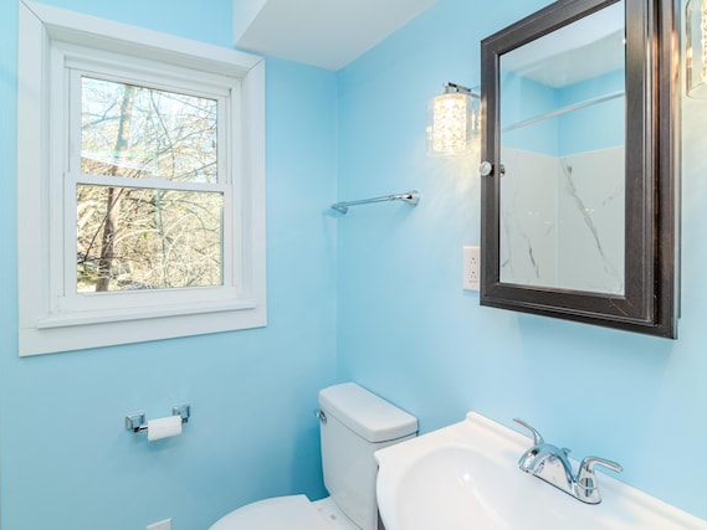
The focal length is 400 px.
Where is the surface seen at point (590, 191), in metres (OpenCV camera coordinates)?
(0.51, -0.16, 0.85)

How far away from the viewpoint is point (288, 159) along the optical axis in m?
1.73

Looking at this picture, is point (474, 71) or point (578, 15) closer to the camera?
point (578, 15)

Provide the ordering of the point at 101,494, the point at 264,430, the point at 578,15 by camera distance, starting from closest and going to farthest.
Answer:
the point at 578,15, the point at 101,494, the point at 264,430

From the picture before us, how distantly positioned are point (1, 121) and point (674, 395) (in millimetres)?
1892

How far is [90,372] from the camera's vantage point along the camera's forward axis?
4.51 feet

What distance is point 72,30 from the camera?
1319 millimetres

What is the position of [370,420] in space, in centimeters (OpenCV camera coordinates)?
(6, 53, 137)

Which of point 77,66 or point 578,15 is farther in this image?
point 77,66

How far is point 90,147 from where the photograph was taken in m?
1.47

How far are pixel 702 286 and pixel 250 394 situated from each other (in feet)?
4.96

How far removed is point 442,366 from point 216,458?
100cm

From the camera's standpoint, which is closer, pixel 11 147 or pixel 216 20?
pixel 11 147

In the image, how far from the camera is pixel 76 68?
4.73 feet

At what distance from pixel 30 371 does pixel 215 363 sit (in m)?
0.58

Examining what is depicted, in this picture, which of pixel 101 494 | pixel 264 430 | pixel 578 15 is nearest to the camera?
pixel 578 15

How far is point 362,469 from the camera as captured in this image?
1350mm

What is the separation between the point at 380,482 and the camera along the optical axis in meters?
0.89

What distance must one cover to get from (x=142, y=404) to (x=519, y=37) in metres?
1.66

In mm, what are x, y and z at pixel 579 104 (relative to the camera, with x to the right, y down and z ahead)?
(502, -356, 883)

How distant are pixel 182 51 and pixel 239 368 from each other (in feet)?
4.07

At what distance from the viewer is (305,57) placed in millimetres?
1700

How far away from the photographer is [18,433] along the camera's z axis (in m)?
1.27
